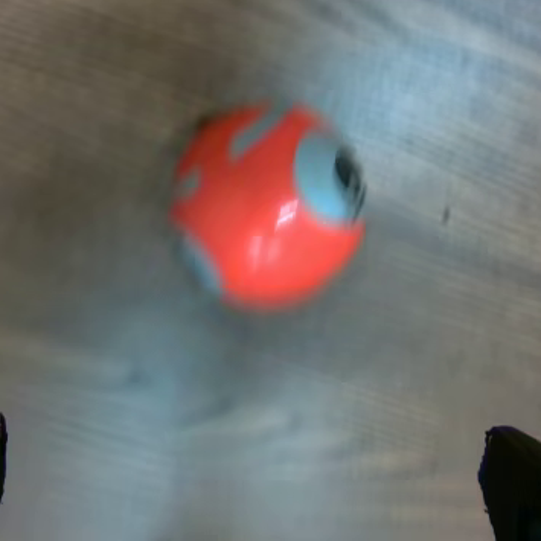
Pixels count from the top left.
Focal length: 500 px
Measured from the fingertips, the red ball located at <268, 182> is 2.4 inches away.
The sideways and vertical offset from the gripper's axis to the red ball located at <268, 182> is 0.2 inches right and 1.5 inches up.
